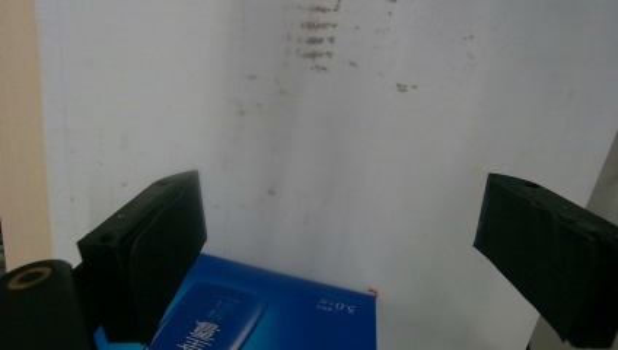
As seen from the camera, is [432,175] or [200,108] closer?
[432,175]

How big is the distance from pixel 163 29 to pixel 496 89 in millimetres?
279

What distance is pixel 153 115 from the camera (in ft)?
0.967

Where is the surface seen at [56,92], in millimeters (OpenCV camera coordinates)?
(-248, -81, 307)

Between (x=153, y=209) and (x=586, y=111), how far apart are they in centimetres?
29.9

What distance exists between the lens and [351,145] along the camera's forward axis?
27.0 cm

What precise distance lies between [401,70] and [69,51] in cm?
30.3

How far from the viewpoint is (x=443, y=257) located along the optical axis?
0.279 meters

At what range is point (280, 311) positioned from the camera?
25.8 cm

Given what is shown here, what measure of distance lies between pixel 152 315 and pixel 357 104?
22.3cm

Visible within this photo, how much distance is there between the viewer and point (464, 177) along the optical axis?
26.1cm

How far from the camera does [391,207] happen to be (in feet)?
0.908

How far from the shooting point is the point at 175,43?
0.902 feet

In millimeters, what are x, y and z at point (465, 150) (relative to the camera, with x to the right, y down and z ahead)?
(127, -20, 256)

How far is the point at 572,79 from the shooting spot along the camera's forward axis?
232 mm

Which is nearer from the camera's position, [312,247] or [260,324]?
[260,324]

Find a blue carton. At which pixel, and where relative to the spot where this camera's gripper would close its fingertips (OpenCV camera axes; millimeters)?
(279, 312), offset (-34, 104, 142)
